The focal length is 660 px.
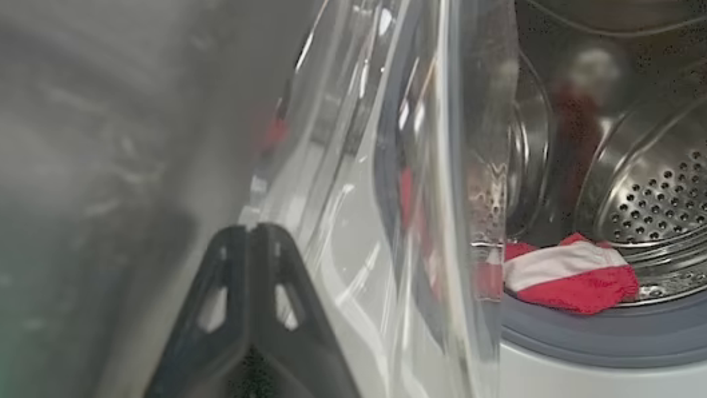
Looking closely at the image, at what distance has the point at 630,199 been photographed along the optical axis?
0.787 metres

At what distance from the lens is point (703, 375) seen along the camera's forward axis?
0.514m

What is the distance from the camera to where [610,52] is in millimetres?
780

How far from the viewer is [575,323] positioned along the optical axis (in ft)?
1.777

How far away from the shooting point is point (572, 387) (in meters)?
0.551

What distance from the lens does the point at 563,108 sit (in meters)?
0.808
